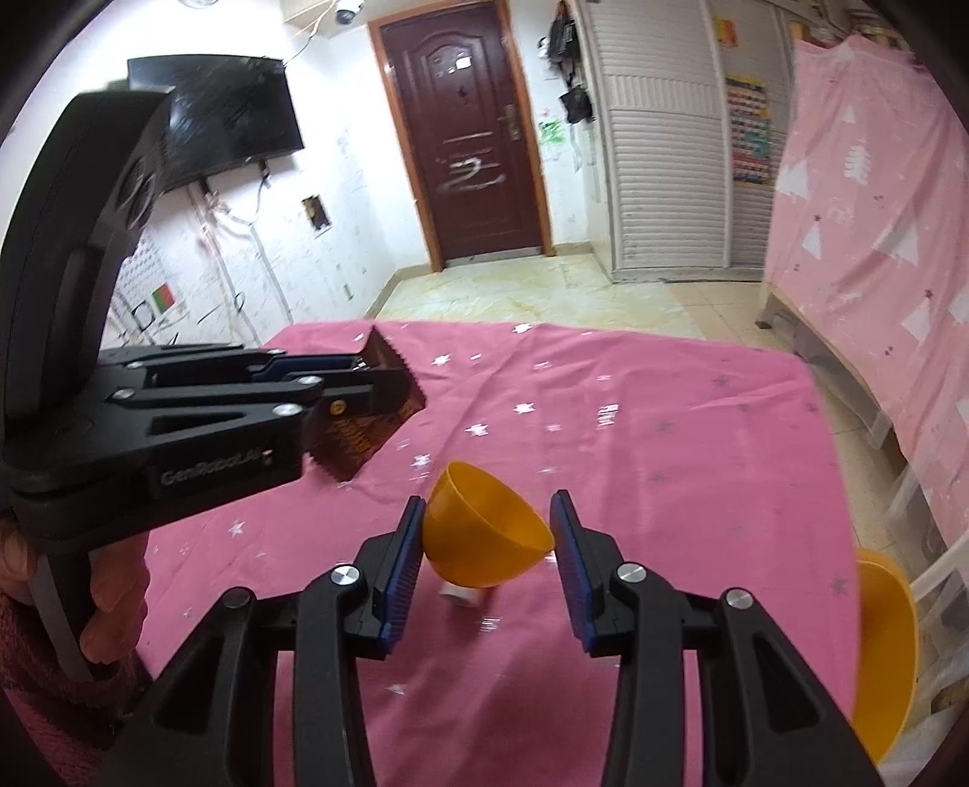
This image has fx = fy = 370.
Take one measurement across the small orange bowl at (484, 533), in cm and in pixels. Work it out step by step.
True span ≈ 3.8 cm
Edge pixels: (439, 478), (509, 581)
Span in pixels = sqrt((509 - 439)^2 + (581 - 478)^2) = 125 px
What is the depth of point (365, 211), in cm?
214.4
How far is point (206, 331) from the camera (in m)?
0.93
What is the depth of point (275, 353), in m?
0.14
